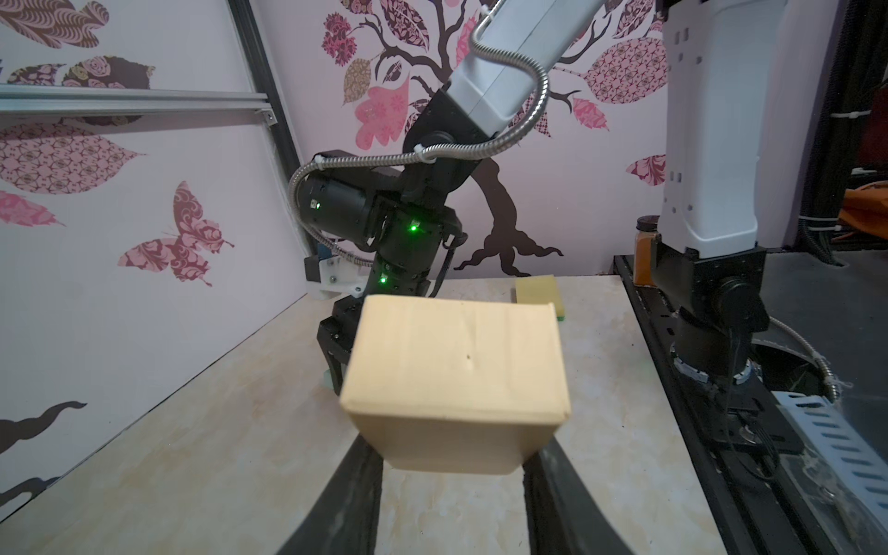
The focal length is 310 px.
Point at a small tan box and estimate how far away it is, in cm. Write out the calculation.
Position in the image: (454, 397)
Edges: (344, 379), (567, 391)
Size in the image = √((567 - 344)² + (391 - 379)²) = 223 px
Actual size ≈ 4.8 cm
Distance = focal length × actual size / size in the image = 310 × 4.8 / 223 = 6.7 cm
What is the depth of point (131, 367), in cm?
49.0
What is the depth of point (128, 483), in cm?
36.2
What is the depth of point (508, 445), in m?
0.08
